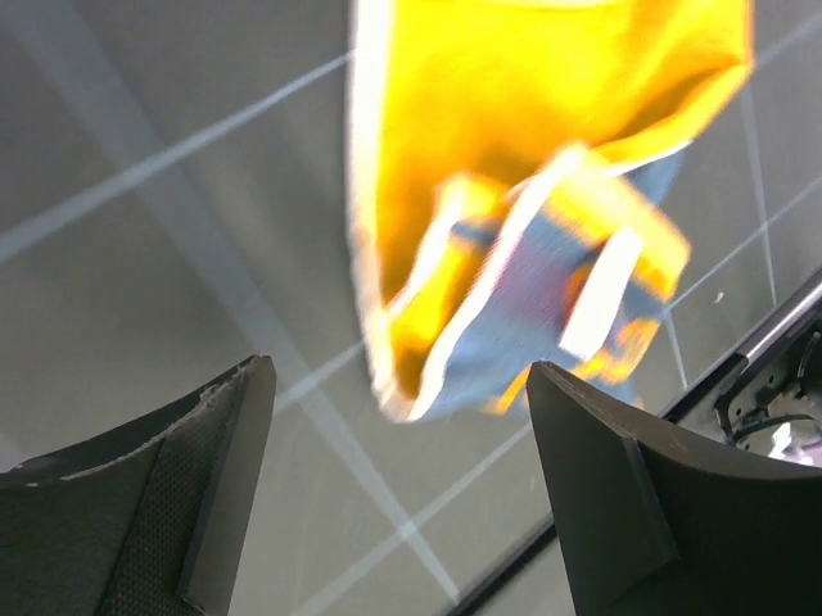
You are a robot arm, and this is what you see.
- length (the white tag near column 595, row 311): 2.3 inches
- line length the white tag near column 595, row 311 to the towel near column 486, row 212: 2.4 inches
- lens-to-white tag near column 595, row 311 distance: 8.1 inches
